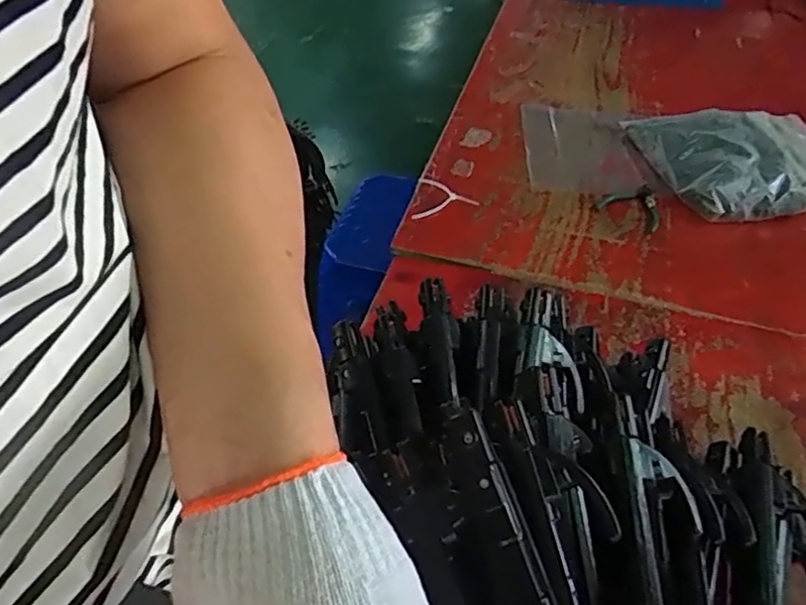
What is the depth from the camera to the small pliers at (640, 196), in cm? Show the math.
Opposite edges: (597, 200), (658, 228)
Physical span across the line of sight: about 10.6 cm
Span in pixels = sqrt((658 - 597)^2 + (228 - 200)^2) = 67 px
Focal length: about 620 px
Distance from the camera = focal length * physical span / span in pixels = 620 * 10.6 / 67 = 98.1 cm
